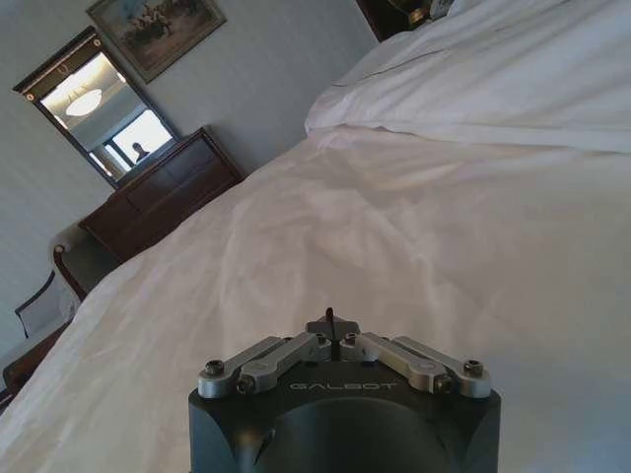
### What's the depth of the point at (42, 133) in this frame? (in feet)
about 9.6 feet

### Looking at this photo, what's the depth of the point at (360, 38)? (in feet)
about 10.2 feet

### closest to cam between the point at (595, 251) and the point at (51, 23)?
the point at (595, 251)

### Who's farther from the camera here, the point at (145, 268) or the point at (112, 75)?
the point at (112, 75)

### Checking: how far is the point at (111, 34) from my camera right now? (in feet)
about 9.2 feet

### How far are the point at (145, 268) and the point at (112, 75) from each other? (in feet)
about 8.0 feet

